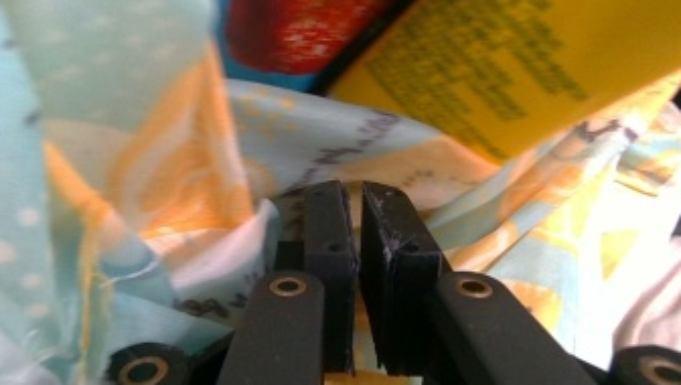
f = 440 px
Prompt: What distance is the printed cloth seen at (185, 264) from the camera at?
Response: 3.3 inches

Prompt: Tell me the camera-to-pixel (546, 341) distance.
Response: 2.4 inches

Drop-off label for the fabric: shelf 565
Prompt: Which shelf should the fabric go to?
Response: Shelf 565

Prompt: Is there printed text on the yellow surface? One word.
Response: Yes

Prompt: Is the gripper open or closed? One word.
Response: Closed

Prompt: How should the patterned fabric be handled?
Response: Pinch a fold and lift gently

